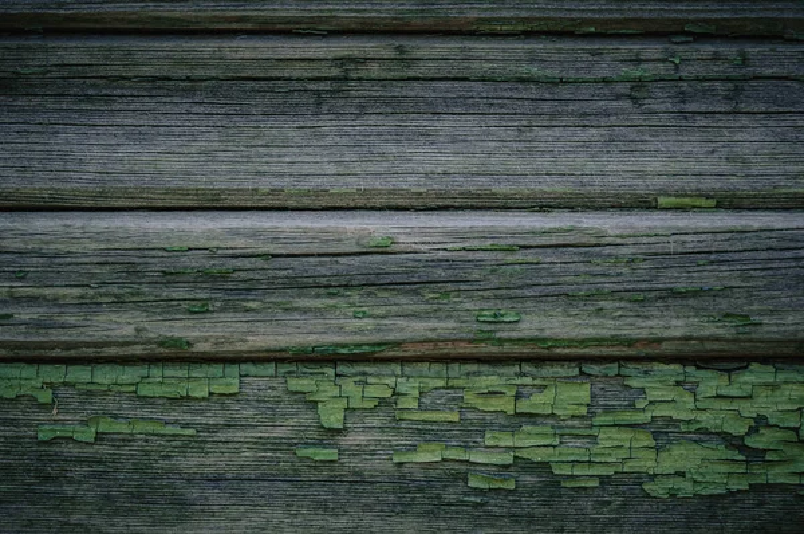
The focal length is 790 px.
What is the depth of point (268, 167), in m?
0.57
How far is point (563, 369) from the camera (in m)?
0.57
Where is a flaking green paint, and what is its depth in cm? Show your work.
Position in the image: (685, 203)
Edge pixels: (657, 203), (716, 203)
Apparent size = 716 - 657 = 59 px
Physical size: about 4.3 cm
Depth = focal length * physical size / apparent size = 790 * 4.3 / 59 = 57.6 cm
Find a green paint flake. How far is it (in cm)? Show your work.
Position in the image: (429, 416)
Edge pixels: (397, 415), (460, 417)
Apparent size = sqrt((460 - 397)^2 + (417 - 415)^2) = 63 px
Physical size: about 4.6 cm
Depth = focal length * physical size / apparent size = 790 * 4.6 / 63 = 57.7 cm
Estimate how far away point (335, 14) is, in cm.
56.9
